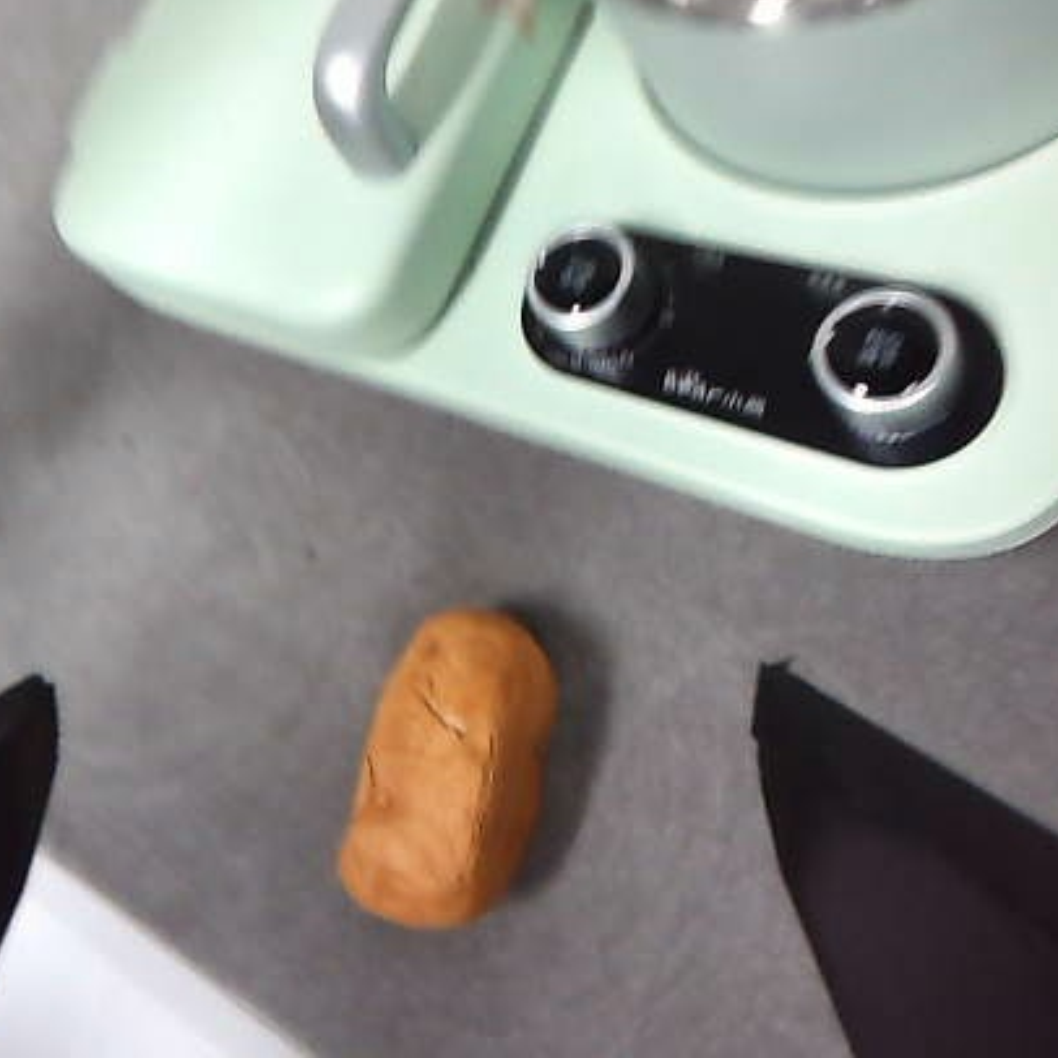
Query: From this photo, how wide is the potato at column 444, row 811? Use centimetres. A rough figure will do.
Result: about 5cm
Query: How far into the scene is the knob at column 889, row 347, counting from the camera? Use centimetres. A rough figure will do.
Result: about 29cm
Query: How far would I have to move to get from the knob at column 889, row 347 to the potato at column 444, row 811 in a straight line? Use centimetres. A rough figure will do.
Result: about 17cm
